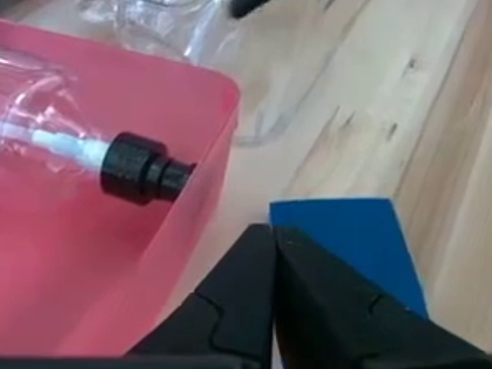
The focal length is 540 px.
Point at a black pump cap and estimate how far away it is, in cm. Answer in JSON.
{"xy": [145, 177], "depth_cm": 23.5}
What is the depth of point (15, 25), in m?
0.26
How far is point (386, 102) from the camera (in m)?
0.34
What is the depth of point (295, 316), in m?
0.09
